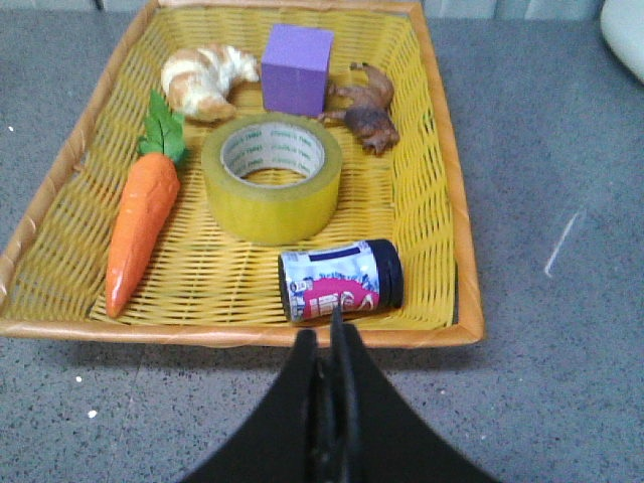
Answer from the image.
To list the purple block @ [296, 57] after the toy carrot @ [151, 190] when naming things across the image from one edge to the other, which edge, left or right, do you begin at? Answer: left
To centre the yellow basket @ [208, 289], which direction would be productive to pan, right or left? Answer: left
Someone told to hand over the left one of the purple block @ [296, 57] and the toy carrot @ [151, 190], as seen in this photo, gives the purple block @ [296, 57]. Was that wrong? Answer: yes
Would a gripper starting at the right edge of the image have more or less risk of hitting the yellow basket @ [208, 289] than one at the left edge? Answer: less
